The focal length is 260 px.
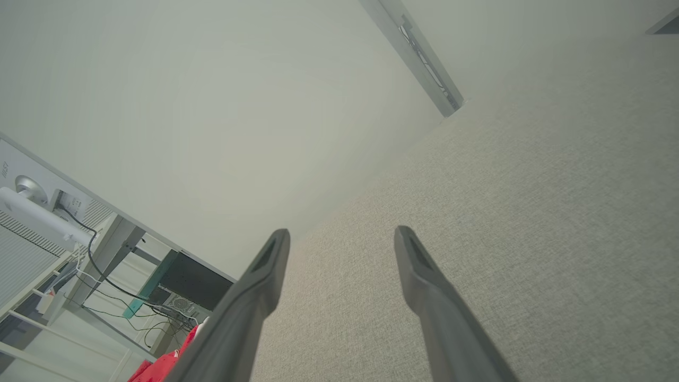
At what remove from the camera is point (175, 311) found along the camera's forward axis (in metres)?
1.620

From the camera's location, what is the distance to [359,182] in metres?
0.822

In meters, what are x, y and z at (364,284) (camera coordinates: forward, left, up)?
(0.295, -0.029, -0.080)

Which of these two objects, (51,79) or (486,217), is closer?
(486,217)

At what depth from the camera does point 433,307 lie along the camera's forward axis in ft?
0.245

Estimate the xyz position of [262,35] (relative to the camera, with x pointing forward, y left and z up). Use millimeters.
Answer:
(613, 179, 423)

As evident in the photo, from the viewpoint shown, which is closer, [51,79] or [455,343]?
[455,343]

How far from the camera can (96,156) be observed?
77.4 cm

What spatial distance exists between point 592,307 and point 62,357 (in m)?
2.873

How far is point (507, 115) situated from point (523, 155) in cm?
8.9

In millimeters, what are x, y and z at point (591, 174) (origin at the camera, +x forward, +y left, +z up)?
(195, -196, 30)

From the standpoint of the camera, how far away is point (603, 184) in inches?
7.28

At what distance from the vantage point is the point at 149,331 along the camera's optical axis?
2.129m

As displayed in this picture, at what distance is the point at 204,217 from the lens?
2.947 feet

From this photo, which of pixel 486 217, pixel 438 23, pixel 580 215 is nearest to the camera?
pixel 580 215

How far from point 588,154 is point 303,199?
725mm

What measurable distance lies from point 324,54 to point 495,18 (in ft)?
1.353

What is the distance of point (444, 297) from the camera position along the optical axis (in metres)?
0.075

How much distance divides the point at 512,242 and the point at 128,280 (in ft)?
9.580

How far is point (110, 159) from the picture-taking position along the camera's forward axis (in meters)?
0.780

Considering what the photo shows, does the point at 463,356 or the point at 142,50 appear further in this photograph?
the point at 142,50

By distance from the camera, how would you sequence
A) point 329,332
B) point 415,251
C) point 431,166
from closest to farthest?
point 415,251, point 329,332, point 431,166

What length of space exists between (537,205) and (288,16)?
2.130 feet
